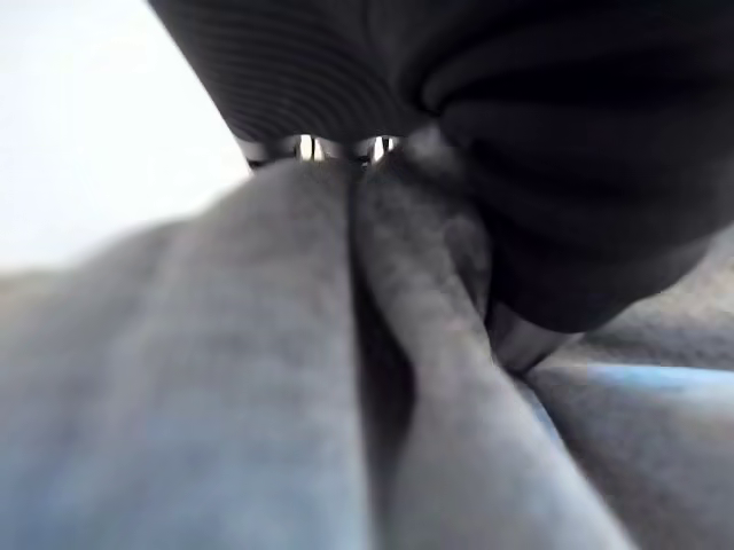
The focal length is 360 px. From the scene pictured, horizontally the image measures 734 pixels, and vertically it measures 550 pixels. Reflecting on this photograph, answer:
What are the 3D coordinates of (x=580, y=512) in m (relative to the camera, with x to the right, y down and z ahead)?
(0.050, 0.052, 0.087)

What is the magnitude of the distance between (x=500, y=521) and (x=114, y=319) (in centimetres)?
12.4

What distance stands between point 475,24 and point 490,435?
109 millimetres

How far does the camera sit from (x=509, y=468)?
0.093 meters

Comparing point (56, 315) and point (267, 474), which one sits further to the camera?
point (56, 315)

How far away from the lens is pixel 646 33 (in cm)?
7.8

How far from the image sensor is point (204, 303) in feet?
0.374

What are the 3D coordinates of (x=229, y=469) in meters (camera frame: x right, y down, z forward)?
(-0.032, 0.039, 0.080)

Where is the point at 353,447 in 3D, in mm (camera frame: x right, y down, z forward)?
(-6, 40, 94)

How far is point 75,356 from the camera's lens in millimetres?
104

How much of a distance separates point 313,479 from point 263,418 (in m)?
0.020

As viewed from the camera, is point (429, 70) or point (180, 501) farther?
point (429, 70)

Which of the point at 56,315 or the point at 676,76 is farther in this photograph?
the point at 56,315

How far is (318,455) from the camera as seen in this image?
8.8 centimetres

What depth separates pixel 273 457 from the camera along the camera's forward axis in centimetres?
8.4

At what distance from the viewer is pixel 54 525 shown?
7.1 centimetres

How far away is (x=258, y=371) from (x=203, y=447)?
0.023 m

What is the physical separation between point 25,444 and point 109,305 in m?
0.047

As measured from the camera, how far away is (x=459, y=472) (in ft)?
0.307

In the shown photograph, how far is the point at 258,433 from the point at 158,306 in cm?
5.7

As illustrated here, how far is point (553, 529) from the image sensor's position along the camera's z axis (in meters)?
0.082
